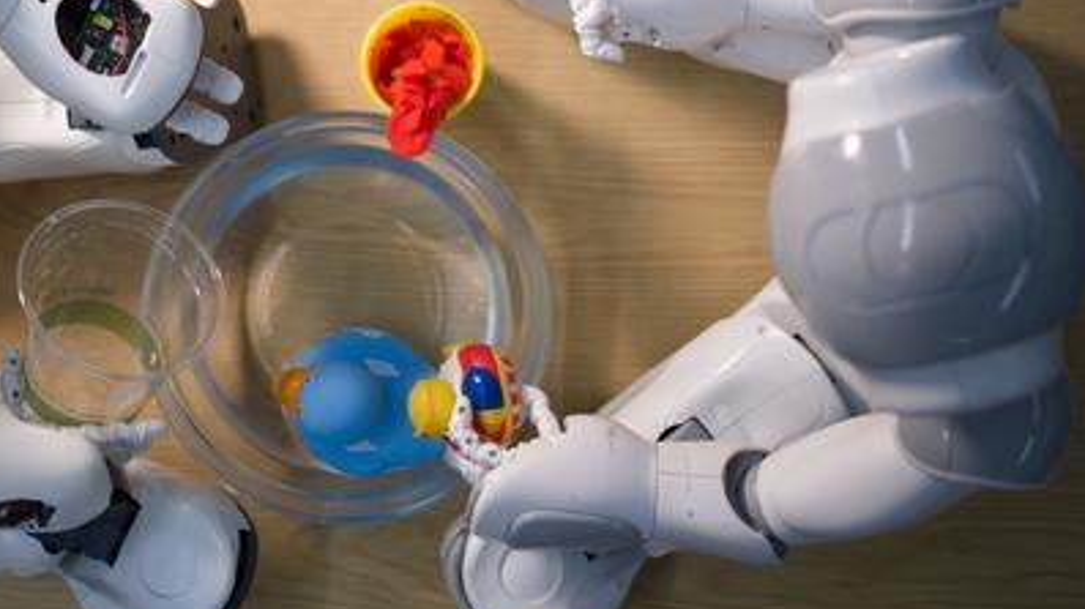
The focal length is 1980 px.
**Question:** Teleop here, how wide is the blue toy piece so I can set the jaws?
**Answer:** 7.0 cm

**Question:** From this vantage point, how far off is the glass cup?
**Answer:** 98.2 cm

**Question:** For a 7 cm opening, is the glass cup narrow enough?
**Answer:** no

**Question:** Grasp planning: width of the clear glass bowl seen at (332, 277)?
**Answer:** 20.1 cm

